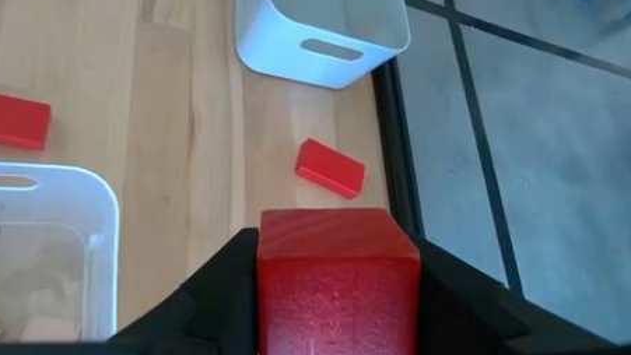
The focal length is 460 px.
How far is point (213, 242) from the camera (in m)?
0.345
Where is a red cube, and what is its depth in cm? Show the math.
Location: (333, 299)
Edges: (258, 305), (417, 305)
Size in the image = 417 - 258 = 159 px
Real size ≈ 3.0 cm
Distance = focal length · real size / size in the image = 460 · 3.0 / 159 = 8.7 cm
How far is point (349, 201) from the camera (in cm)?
41.1
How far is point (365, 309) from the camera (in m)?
0.086
